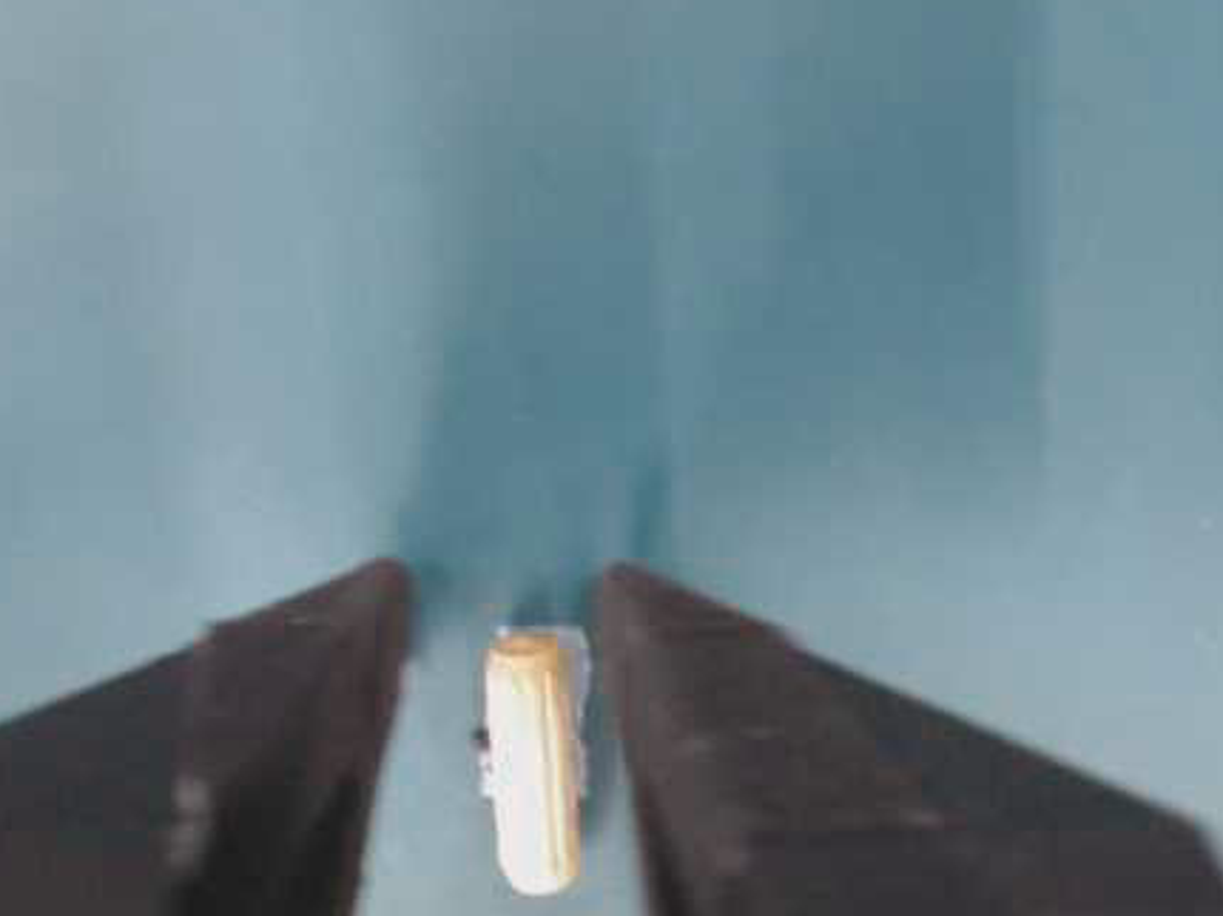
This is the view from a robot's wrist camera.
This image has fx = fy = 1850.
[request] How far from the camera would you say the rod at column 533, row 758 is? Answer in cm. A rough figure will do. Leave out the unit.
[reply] 14
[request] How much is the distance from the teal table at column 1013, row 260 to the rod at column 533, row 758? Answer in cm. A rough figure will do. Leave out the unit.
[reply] 5
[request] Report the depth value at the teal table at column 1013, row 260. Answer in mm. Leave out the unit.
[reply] 142
